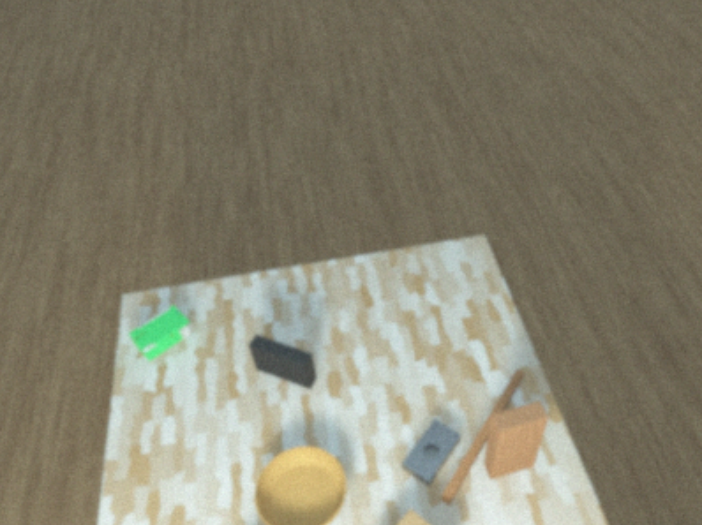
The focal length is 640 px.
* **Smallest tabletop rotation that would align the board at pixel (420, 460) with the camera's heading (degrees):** 44°
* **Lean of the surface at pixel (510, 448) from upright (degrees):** 0°
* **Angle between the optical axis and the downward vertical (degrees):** 43°
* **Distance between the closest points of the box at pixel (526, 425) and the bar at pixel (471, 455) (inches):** 0.5 in
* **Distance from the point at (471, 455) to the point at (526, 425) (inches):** 5.2 in
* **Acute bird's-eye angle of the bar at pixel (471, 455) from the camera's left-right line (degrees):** 55°
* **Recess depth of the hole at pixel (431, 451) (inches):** 0.7 in
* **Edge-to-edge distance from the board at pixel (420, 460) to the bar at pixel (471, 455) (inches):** 0.8 in
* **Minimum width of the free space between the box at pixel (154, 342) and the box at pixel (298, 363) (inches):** 5.4 in
